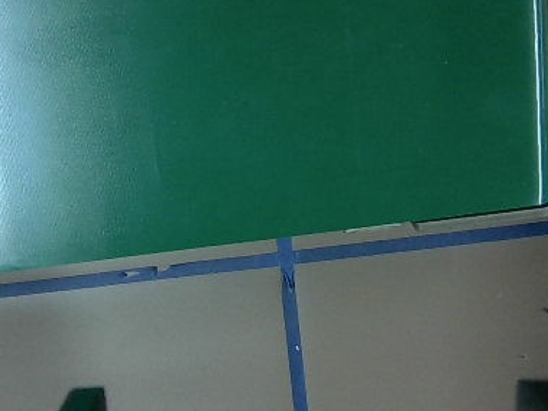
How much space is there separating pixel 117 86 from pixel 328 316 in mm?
222

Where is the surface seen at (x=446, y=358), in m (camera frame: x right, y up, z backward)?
(0.121, -0.107, -0.486)

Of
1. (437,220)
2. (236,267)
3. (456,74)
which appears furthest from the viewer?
(236,267)

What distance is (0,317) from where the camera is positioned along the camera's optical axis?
0.46 m

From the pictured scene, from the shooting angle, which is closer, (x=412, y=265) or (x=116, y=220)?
(x=116, y=220)

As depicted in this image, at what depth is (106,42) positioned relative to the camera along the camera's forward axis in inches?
13.38

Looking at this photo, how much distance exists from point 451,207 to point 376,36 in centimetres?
10.3

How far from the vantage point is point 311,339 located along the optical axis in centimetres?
47.8

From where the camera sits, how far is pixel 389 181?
367 millimetres

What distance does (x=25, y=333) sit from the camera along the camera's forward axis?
0.47 m

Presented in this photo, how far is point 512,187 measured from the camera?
0.37 meters

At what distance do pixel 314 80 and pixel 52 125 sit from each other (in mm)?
141

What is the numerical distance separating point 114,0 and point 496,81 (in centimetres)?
20.2

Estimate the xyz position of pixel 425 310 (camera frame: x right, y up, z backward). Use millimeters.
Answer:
(105, -72, -474)

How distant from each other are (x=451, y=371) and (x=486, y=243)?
0.322ft

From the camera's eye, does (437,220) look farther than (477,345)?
No

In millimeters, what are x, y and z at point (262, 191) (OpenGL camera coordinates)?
(-6, 8, -367)

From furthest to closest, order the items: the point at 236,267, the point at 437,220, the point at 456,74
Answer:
the point at 236,267 → the point at 437,220 → the point at 456,74

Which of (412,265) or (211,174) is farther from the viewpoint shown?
(412,265)

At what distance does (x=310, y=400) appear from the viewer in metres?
0.49

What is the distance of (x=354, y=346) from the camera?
0.48 m

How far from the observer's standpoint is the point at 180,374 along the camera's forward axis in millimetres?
483

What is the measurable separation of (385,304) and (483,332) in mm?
73
